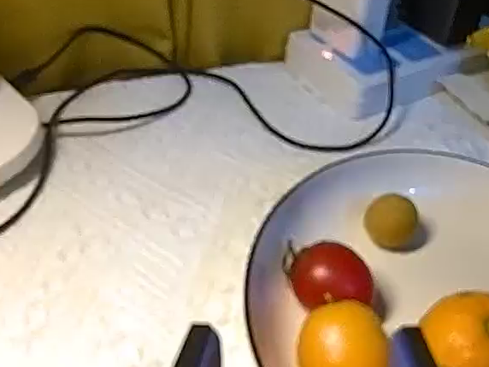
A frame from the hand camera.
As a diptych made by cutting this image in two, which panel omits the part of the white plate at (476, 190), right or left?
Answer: left
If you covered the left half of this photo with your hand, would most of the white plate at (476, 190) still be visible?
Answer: yes
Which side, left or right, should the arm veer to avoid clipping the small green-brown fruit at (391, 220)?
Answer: left
